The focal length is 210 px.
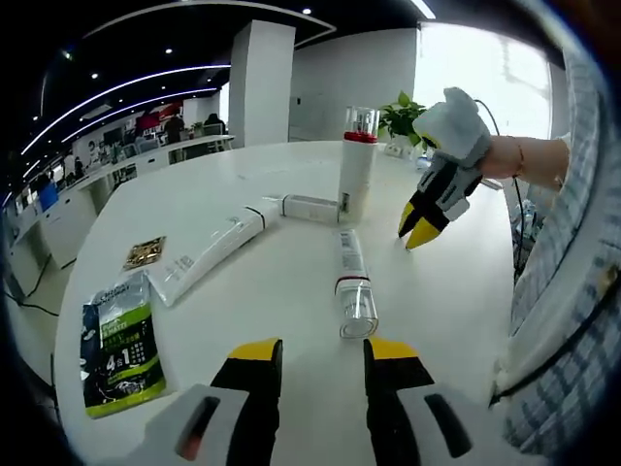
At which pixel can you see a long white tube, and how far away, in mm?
[209, 250], 196 mm

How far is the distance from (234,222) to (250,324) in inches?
4.99

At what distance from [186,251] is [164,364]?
129mm

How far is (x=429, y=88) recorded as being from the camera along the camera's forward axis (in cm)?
157.1

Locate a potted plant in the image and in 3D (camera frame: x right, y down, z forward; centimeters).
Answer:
(400, 116), at (42.0, -66.7, 85.8)

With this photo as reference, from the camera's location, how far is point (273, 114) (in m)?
2.360

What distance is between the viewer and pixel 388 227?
29.4cm

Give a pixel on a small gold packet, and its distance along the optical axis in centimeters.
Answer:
(144,252), 20.2 centimeters

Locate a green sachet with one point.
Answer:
(118, 345)

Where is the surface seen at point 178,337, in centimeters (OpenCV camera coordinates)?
(-11.5, 7.6, 12.4)

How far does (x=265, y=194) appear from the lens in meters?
0.370

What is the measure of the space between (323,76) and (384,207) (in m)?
3.239

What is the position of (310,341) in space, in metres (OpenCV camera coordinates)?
(-0.007, 0.072, 0.140)

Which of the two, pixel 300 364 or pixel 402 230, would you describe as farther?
pixel 402 230

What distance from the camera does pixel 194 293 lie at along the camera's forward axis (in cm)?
16.5

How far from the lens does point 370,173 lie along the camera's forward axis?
263 mm

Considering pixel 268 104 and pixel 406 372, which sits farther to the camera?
pixel 268 104

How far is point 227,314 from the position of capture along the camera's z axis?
6.02 inches

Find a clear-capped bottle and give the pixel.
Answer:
(354, 286)

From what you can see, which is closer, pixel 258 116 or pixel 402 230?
pixel 402 230

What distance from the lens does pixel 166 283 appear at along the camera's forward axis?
0.536 ft

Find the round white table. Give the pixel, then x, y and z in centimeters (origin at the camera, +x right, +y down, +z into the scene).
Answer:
[243, 311], at (-6.5, 5.6, 15.8)

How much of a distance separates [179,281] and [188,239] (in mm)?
93
